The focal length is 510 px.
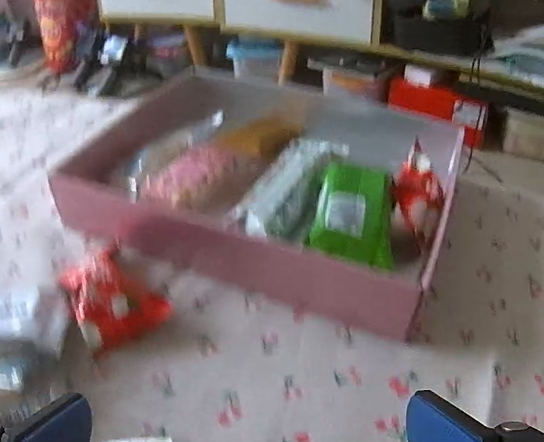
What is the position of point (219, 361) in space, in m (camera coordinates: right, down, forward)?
(-0.028, 0.075, 0.266)

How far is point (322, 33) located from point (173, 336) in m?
0.982

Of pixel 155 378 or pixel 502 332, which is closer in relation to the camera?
pixel 155 378

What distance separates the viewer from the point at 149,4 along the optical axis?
1.244 m

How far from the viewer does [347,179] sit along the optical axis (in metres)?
0.324

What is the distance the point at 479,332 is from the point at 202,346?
6.41 inches

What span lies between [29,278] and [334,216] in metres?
0.201

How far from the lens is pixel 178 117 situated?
1.464ft

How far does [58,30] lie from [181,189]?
1.388m

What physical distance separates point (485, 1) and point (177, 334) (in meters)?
1.000

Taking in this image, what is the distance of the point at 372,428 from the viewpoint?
0.234 metres

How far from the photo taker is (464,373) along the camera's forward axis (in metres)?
0.260

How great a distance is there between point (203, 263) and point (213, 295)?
0.020 meters

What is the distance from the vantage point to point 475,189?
402 millimetres

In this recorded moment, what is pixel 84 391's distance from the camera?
0.806ft

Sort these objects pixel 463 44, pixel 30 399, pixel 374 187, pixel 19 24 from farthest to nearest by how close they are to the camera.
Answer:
pixel 19 24 > pixel 463 44 > pixel 374 187 > pixel 30 399

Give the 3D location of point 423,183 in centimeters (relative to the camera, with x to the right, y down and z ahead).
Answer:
(10.2, -2.7, 33.6)

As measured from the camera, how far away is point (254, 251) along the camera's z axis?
283 millimetres

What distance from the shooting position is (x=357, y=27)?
1.069 meters

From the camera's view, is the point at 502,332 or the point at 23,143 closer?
the point at 502,332

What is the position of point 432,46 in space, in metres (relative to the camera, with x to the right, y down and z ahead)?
(0.340, -0.375, 1.009)

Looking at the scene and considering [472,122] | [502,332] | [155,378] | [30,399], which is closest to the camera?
[30,399]

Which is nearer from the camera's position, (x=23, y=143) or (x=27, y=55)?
(x=23, y=143)
